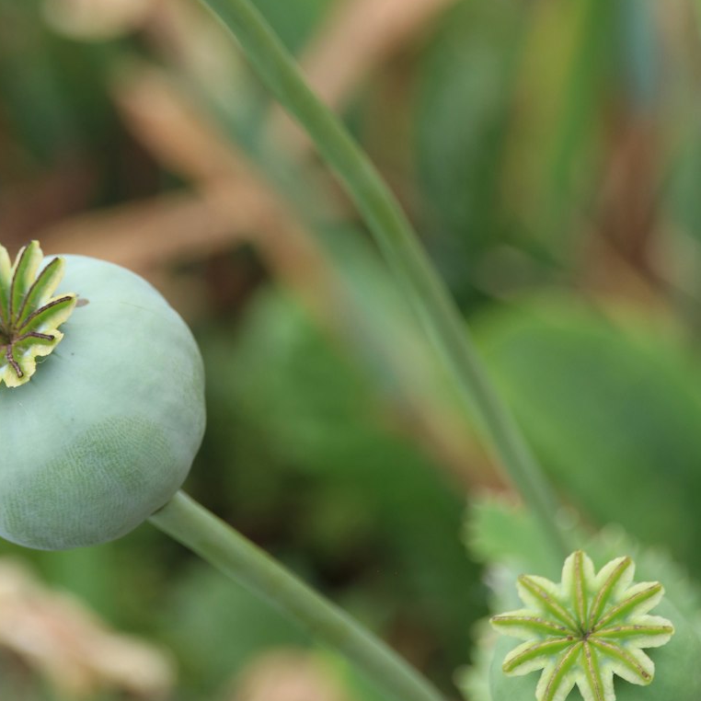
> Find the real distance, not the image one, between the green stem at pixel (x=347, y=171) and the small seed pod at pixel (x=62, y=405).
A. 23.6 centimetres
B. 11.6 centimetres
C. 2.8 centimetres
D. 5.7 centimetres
D
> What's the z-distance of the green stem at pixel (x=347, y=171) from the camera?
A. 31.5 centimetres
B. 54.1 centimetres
A
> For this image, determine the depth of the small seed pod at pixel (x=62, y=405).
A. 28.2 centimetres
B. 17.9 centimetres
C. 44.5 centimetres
A
